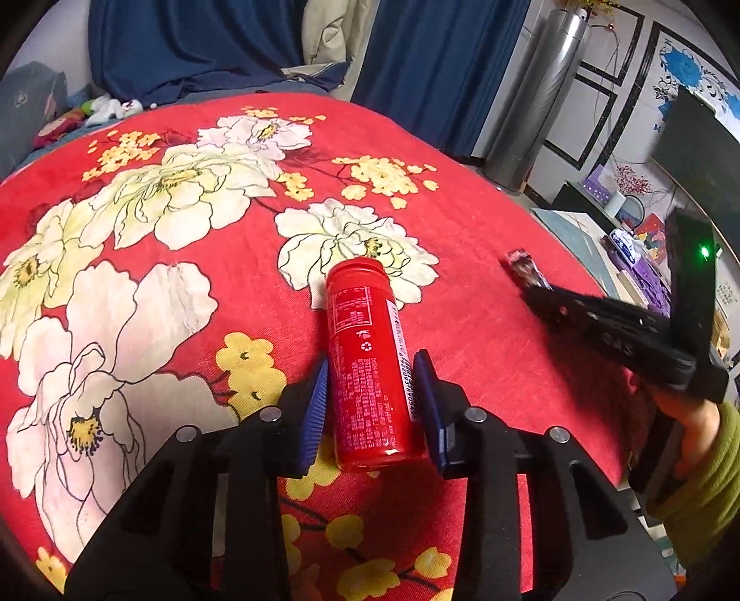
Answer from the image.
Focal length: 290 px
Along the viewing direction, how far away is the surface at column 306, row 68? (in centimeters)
105.8 cm
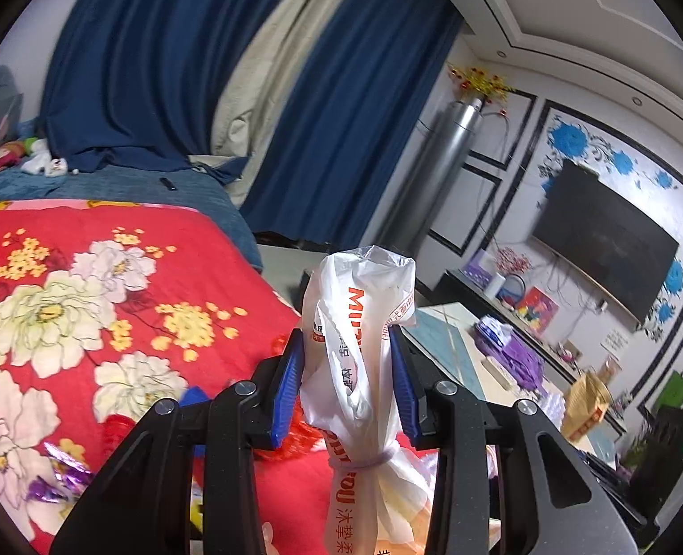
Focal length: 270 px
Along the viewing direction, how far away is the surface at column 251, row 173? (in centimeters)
158.2 cm
